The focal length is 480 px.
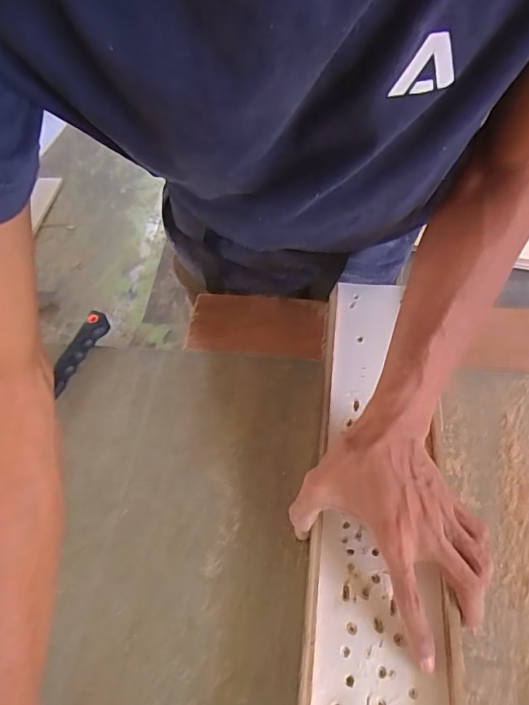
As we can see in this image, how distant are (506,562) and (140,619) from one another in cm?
30.6

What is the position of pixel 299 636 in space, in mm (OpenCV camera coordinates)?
(27, 221, 372)

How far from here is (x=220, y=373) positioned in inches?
20.78

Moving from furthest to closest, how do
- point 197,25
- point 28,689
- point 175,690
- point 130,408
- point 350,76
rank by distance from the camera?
1. point 130,408
2. point 175,690
3. point 28,689
4. point 350,76
5. point 197,25

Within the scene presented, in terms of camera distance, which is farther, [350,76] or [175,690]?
[175,690]

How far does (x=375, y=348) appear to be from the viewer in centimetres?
50.9

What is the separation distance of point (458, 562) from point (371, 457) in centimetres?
9.4

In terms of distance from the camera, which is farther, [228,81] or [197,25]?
[228,81]

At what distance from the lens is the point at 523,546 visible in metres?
0.399

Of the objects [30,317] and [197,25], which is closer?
[197,25]

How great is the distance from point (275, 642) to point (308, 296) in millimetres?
357

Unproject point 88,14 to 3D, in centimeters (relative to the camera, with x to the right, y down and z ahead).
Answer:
(-7.9, -15.2, 21.5)

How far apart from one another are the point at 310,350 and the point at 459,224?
0.209 meters

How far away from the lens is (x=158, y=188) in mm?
2058

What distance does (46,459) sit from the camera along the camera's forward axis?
318 millimetres

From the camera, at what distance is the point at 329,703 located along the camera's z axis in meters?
0.335

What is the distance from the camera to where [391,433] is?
37.0 cm

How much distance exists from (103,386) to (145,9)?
389 millimetres

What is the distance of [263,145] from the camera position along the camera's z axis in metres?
0.319

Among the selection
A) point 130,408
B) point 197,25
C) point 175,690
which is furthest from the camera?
point 130,408

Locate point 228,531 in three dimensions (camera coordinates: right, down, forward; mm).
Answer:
(-32, 160, 427)

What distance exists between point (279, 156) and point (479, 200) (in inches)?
6.31

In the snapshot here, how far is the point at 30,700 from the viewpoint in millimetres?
301
